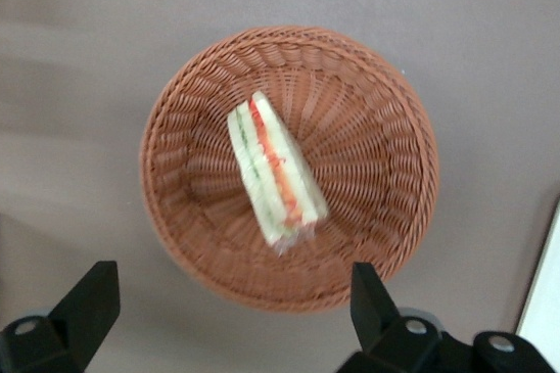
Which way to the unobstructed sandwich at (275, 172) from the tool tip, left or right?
right
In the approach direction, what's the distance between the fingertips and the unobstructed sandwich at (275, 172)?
approximately 182 mm
